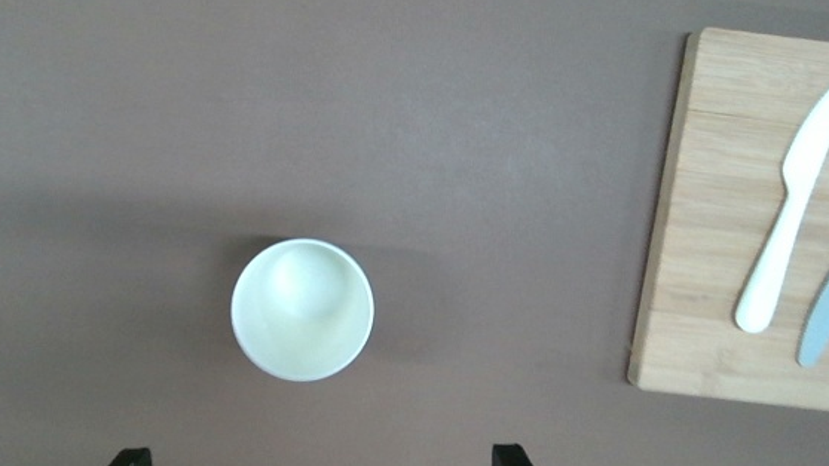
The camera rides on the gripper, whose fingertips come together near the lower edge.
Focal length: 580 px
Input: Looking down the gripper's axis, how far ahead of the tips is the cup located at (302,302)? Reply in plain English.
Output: Moving straight along its axis, the tool tip reaches the level of the cup located at (302,302) after 20.4cm.
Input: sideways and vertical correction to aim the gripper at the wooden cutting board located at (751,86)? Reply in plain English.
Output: The sideways and vertical offset from the gripper's axis to the wooden cutting board located at (751,86) is 26.0cm right and 13.7cm up.
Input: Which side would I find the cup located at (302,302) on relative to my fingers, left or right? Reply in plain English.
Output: To center on the cup located at (302,302), the arm must translate left.
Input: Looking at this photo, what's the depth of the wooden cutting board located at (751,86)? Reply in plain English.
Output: In this image, the depth of the wooden cutting board located at (751,86) is roughly 36.0cm.
